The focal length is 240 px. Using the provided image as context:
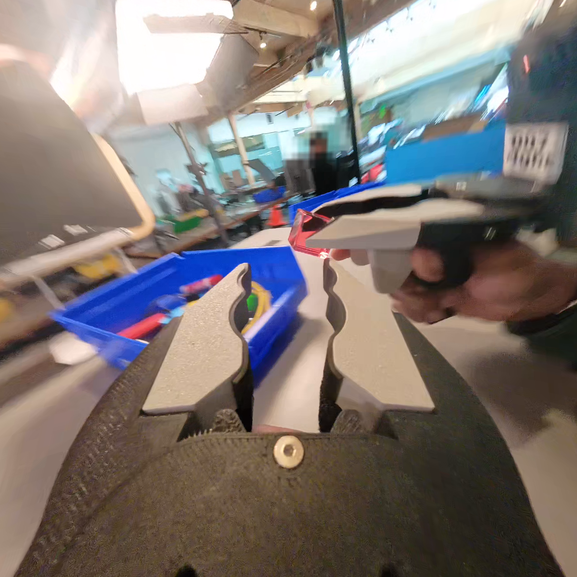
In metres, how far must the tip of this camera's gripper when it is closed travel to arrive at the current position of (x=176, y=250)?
1.810

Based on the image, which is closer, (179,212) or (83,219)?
(83,219)

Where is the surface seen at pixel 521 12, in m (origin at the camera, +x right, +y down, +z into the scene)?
(3.697, -4.368, 3.835)

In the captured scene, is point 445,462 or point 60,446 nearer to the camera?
point 445,462

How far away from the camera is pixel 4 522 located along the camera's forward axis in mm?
203

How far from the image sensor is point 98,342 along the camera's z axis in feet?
0.950

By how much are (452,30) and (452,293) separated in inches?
261.37

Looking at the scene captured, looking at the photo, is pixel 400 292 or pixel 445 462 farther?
pixel 400 292

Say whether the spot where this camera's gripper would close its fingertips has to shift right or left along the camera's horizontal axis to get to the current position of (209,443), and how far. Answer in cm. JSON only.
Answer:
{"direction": "left", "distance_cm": 1.7}

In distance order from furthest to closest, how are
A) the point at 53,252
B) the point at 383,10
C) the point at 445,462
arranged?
the point at 383,10 → the point at 53,252 → the point at 445,462

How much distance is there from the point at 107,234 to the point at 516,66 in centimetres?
63.2

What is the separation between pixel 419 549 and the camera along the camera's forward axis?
0.039m

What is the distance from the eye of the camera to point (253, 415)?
0.769 ft

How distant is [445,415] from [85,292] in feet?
6.152

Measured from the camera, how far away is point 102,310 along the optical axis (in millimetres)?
381

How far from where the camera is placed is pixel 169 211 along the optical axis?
3.677 m

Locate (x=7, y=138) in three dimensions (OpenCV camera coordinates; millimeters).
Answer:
(-516, -276, 444)

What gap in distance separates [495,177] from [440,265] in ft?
0.320

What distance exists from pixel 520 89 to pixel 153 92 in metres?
0.796

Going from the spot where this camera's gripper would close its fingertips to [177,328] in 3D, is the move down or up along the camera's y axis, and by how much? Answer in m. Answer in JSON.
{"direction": "down", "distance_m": 0.031}

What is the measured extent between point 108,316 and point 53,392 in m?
0.122

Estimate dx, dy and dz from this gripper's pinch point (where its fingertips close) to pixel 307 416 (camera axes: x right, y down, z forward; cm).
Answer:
(1.7, 13.3, 6.8)

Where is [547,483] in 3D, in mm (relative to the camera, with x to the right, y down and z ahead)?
(155, 117, 145)

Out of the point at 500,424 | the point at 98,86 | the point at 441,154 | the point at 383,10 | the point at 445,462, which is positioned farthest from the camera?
the point at 383,10

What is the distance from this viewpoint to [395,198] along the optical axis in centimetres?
17.8

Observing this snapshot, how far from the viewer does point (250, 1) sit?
12.561 feet

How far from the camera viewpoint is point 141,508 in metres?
0.043
